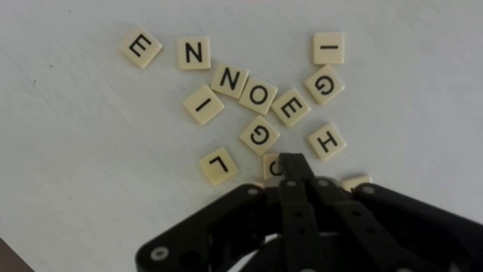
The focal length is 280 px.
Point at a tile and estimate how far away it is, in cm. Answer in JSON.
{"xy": [140, 46], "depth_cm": 16.0}
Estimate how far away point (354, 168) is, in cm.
18.1
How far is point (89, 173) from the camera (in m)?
0.172
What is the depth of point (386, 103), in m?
0.177
